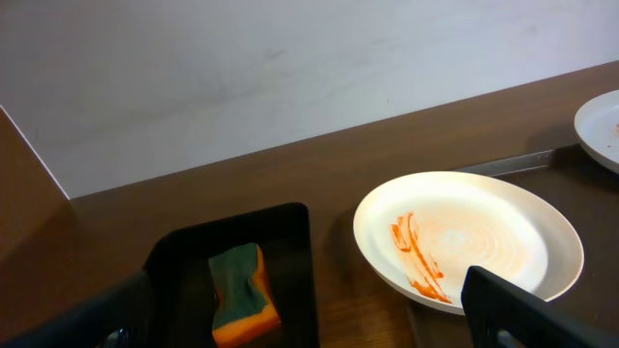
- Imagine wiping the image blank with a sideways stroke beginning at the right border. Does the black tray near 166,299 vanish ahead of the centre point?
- no
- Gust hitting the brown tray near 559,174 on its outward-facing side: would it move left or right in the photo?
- left
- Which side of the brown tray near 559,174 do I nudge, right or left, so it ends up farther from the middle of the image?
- left
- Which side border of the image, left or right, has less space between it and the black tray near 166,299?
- left
